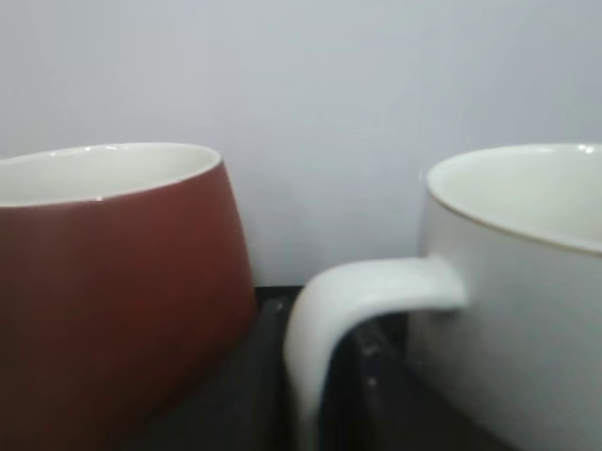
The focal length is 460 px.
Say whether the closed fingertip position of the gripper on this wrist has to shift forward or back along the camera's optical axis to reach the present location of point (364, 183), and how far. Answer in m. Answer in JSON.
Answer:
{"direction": "forward", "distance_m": 0.130}

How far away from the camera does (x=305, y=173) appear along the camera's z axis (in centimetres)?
25.0

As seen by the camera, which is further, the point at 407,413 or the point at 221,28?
the point at 221,28

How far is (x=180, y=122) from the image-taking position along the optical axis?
24.4 centimetres

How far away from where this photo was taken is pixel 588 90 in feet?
0.777

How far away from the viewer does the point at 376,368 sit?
0.084 m

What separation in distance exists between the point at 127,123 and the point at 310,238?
0.383 ft

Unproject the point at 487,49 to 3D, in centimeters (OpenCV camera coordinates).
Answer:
(9.3, -8.0, 23.2)

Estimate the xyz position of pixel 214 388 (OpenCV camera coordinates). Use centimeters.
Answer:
(-1.4, 3.0, 7.7)

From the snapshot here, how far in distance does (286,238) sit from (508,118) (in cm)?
13.4

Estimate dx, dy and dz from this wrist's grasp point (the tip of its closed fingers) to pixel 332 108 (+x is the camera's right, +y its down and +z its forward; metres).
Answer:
(0.014, -0.084, 0.118)

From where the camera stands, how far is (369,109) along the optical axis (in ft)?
0.782

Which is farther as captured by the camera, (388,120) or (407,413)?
(388,120)

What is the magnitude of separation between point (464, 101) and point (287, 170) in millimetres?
97

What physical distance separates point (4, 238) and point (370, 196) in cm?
18.1

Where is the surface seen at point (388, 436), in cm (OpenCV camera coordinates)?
(1.2, 3.1, 6.3)

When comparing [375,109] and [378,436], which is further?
[375,109]

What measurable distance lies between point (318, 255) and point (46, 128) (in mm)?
162

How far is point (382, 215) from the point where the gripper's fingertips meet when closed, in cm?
14.5

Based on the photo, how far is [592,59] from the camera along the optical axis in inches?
9.15

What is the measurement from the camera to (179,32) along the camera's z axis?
22.8cm

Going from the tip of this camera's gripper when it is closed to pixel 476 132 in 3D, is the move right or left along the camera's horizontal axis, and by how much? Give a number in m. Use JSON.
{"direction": "right", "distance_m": 0.089}

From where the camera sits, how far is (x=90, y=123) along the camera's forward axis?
0.246 m

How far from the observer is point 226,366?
3.34 inches

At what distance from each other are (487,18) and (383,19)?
0.171 ft
